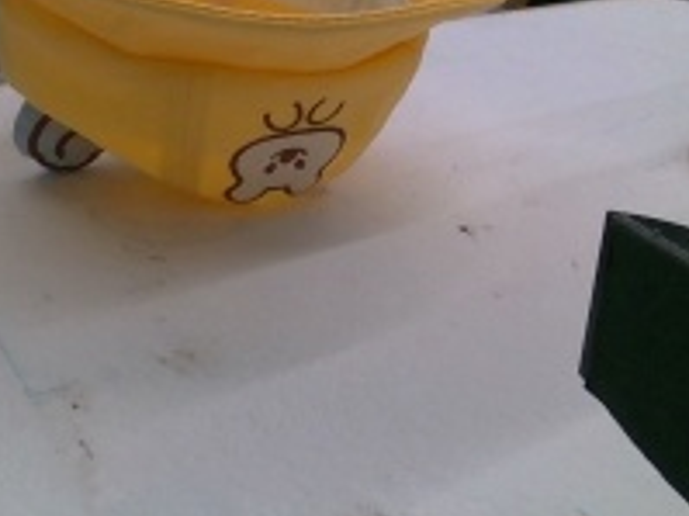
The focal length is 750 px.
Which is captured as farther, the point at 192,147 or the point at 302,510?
the point at 192,147

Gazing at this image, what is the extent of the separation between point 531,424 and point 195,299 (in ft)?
0.335

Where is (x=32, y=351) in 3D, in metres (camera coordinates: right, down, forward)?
(-0.088, 0.027, 0.203)

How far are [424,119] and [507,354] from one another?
198 mm

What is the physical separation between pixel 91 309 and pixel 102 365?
28 mm

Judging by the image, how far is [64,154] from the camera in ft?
0.980

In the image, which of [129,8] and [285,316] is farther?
[285,316]

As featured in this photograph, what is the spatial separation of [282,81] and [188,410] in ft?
0.345

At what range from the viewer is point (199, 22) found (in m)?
0.200

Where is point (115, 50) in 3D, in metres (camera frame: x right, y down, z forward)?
(-0.070, -0.064, 0.219)

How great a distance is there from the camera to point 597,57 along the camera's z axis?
0.524 meters

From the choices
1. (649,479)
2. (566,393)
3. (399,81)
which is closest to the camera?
(649,479)

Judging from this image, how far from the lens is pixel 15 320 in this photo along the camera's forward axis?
8.46 inches

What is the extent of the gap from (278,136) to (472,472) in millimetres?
124

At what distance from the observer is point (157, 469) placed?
174 millimetres

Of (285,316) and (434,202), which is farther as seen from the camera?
(434,202)

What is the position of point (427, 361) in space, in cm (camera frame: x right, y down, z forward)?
(2.2, 2.9, 22.1)

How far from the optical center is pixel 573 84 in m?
0.468

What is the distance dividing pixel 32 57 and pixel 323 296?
0.409ft

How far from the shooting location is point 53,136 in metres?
0.290

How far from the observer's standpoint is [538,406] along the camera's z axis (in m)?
0.210

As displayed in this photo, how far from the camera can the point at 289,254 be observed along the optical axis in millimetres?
265

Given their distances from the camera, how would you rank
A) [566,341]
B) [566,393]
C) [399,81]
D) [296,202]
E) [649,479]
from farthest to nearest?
[296,202], [399,81], [566,341], [566,393], [649,479]
